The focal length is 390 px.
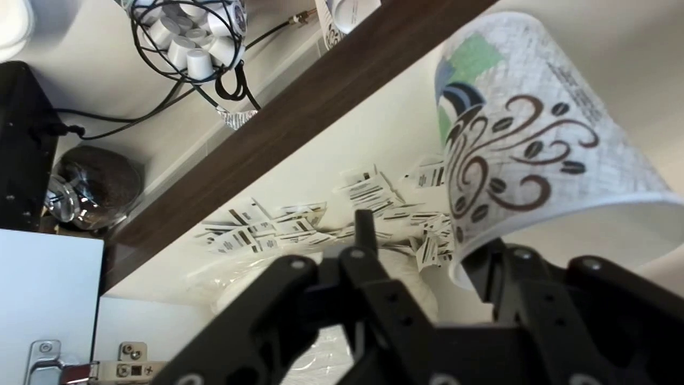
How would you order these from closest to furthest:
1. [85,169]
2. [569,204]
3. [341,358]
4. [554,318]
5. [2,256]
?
1. [554,318]
2. [569,204]
3. [341,358]
4. [2,256]
5. [85,169]

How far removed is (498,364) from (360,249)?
5.6 cm

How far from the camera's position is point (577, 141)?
0.14 m

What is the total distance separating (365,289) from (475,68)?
0.13 m

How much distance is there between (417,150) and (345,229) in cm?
11.3

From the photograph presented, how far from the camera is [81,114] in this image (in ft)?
3.27

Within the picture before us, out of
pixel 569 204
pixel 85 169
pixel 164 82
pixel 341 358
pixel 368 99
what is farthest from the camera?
pixel 85 169

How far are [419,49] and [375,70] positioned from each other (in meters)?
0.03

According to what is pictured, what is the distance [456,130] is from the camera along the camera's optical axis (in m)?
0.18

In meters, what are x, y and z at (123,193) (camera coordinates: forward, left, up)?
(1.123, 0.619, -0.002)

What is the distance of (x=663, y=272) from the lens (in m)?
0.36

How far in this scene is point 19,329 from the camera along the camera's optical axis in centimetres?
32.2

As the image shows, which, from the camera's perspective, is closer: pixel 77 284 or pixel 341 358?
pixel 341 358

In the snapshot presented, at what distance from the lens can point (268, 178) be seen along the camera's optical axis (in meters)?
0.27

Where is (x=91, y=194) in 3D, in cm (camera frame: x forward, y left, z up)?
(108.7, 68.9, -0.7)

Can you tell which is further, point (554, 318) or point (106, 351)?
point (106, 351)

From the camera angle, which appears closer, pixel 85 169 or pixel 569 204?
pixel 569 204

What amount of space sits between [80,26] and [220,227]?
2.530 feet

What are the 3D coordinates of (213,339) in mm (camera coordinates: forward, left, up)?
(89, 29, -33)

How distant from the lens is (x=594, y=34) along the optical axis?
0.22 meters

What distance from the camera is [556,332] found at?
8.4 cm

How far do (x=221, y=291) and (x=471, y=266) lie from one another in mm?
308

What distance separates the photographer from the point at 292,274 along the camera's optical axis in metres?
0.11
